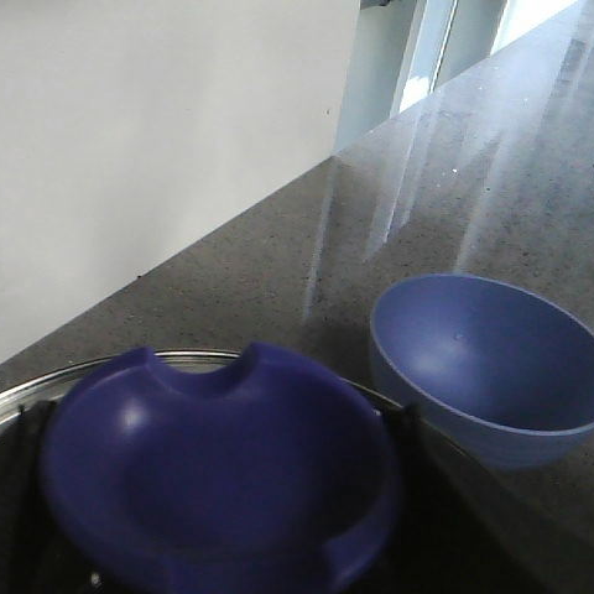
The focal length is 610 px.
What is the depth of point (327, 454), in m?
0.098
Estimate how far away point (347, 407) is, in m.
0.101
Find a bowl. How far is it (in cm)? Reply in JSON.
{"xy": [496, 365], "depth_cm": 42.9}
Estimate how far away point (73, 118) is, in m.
0.390
